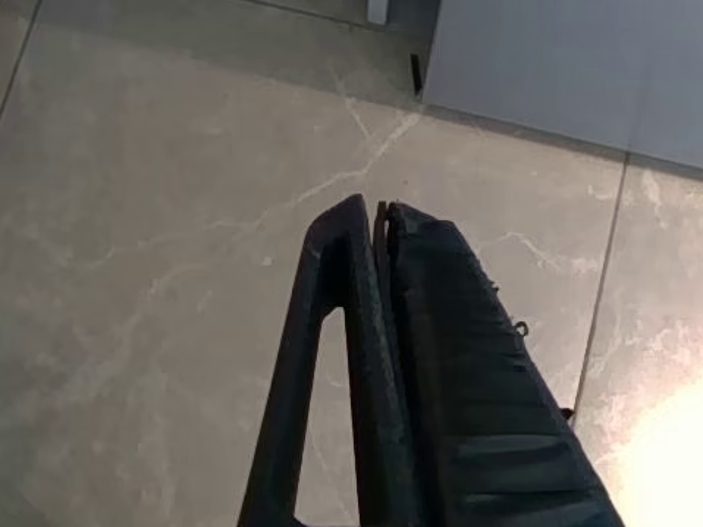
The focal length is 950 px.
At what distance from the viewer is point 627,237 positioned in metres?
0.893

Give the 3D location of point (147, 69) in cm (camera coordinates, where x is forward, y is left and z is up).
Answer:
(91.7, 20.2, 19.1)

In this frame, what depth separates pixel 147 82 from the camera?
3.000ft

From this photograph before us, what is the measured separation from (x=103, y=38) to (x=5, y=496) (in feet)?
1.476

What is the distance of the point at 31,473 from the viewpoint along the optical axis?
0.849 metres

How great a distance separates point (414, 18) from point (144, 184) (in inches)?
12.07

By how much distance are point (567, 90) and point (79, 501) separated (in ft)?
1.849

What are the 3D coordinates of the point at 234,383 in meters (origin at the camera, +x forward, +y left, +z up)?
(0.865, 0.110, -0.111)

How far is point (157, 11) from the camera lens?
928 mm

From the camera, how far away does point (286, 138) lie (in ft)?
2.974

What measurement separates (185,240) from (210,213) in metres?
0.035

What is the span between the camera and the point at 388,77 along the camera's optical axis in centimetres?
91.8

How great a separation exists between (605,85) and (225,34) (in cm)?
37.2

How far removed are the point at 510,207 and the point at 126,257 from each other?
0.366 meters

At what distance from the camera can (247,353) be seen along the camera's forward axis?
87.0 centimetres

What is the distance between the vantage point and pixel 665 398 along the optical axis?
867 millimetres

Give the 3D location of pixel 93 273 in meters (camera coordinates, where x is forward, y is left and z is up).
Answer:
(0.880, 0.246, -0.009)

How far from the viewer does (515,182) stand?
90.1cm
